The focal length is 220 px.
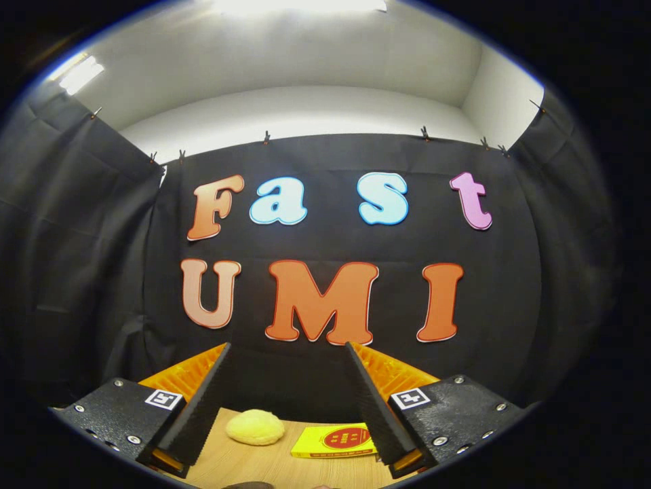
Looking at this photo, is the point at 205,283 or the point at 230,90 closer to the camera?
the point at 205,283

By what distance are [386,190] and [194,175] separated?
101.4 centimetres

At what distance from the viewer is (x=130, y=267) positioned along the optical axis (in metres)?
0.82

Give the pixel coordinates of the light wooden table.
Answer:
[266,465]

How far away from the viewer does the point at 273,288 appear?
766mm

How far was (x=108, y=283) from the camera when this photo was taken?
67.8 centimetres

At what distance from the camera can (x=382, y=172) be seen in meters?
0.84

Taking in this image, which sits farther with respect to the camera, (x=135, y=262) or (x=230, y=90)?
(x=230, y=90)

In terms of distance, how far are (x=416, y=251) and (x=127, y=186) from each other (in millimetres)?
1525

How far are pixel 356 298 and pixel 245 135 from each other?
4.952ft

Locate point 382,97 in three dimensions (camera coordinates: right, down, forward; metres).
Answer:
(0.567, -1.473, 1.503)

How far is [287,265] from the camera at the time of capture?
0.78m

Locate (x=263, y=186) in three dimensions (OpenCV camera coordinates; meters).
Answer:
(-0.261, -0.291, 0.908)

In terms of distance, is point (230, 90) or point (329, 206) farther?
point (230, 90)

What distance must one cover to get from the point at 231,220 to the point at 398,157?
78.2 centimetres

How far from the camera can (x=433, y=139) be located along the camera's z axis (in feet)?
2.85

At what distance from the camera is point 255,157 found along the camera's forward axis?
988 millimetres

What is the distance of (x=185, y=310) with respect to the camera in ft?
2.64
